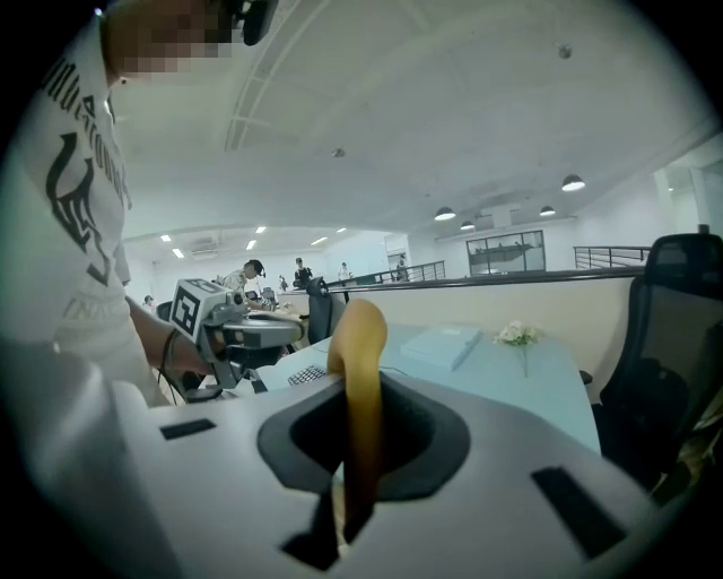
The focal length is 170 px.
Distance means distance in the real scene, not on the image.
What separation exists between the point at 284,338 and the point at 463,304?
0.835m

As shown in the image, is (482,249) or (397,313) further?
(482,249)

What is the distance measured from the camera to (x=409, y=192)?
4.014m

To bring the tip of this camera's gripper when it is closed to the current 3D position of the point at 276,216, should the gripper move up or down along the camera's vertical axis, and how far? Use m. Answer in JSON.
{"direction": "up", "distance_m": 1.289}

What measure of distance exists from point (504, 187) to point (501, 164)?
4.125 ft

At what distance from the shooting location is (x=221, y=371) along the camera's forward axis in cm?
18.7

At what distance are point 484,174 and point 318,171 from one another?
4.187 metres

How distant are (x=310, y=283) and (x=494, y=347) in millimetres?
1381

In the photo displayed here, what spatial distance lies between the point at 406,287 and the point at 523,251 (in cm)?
675.5

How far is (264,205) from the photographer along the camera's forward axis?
2448mm

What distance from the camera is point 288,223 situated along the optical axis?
9.614 feet

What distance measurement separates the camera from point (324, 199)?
3.173 m

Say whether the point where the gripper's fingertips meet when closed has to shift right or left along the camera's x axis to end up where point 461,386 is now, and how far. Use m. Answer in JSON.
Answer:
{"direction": "right", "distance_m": 0.301}

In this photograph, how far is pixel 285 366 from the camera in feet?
2.371

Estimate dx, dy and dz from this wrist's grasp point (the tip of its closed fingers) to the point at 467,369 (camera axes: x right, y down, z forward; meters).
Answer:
(0.361, 0.241, 0.407)

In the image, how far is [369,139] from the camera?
242.0 centimetres

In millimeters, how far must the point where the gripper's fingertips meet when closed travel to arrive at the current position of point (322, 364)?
712

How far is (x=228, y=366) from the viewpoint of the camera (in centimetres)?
19.3

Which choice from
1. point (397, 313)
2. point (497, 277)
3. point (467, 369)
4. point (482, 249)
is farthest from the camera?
point (482, 249)

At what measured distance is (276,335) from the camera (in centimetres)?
20.6

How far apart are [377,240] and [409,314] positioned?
5.511m

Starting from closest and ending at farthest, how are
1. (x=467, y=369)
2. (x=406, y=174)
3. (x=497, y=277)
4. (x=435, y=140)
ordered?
(x=467, y=369) → (x=497, y=277) → (x=435, y=140) → (x=406, y=174)

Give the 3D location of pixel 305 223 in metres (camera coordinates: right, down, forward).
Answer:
(-1.229, -1.259, 3.189)

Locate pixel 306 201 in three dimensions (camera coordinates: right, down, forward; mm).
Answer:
(-1149, -1610, 2956)

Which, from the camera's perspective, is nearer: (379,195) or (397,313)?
(397,313)

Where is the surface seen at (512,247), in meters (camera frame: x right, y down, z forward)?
(5.383, -1.438, 5.070)

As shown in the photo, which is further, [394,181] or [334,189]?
[394,181]
